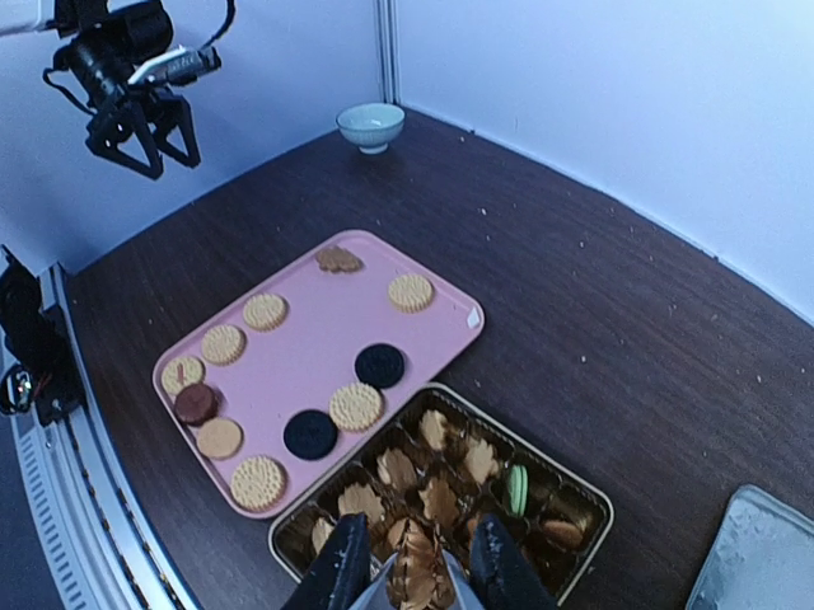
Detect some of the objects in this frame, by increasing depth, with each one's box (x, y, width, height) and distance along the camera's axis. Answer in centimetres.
- dark brown tray: [268, 384, 346, 220]; 27.9 cm
- green cookie: [507, 465, 21, 52]; 28.8 cm
- round beige cookie: [230, 455, 56, 57]; 31.9 cm
- round beige cookie: [196, 418, 47, 42]; 34.9 cm
- black round cookie: [284, 410, 54, 51]; 35.1 cm
- dark red round cookie: [174, 384, 43, 42]; 36.2 cm
- round beige cookie: [329, 383, 55, 49]; 36.8 cm
- round beige cookie: [162, 356, 43, 39]; 39.6 cm
- black round cookie: [355, 343, 49, 47]; 39.7 cm
- pink tray: [153, 230, 332, 288]; 40.5 cm
- round beige cookie: [201, 324, 46, 42]; 41.5 cm
- round beige cookie: [243, 294, 46, 38]; 44.2 cm
- round beige cookie: [388, 274, 47, 39]; 45.7 cm
- light blue bowl: [336, 103, 68, 52]; 68.8 cm

